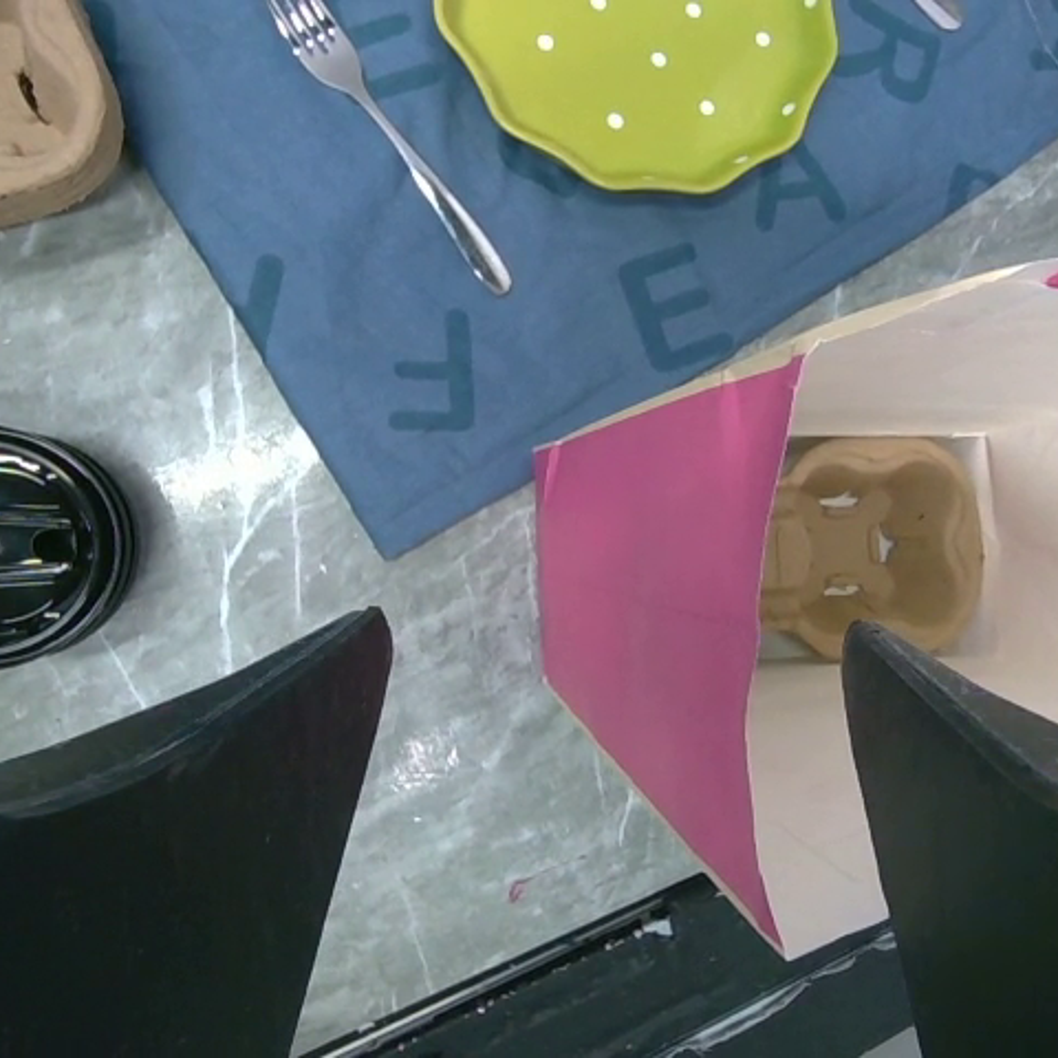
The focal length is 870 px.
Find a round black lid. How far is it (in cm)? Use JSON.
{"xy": [40, 530], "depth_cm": 32.3}
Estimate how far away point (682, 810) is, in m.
0.198
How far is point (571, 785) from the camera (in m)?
0.416
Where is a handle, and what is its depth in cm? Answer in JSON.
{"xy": [477, 247], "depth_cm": 39.6}
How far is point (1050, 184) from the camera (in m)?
0.488
